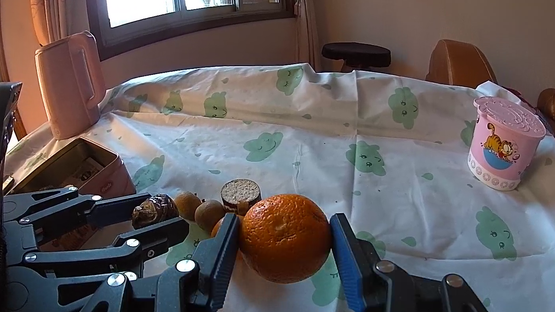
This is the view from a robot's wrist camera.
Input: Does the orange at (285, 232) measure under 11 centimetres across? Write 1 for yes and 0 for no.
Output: 1
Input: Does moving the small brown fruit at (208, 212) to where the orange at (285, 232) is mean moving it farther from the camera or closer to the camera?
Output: closer
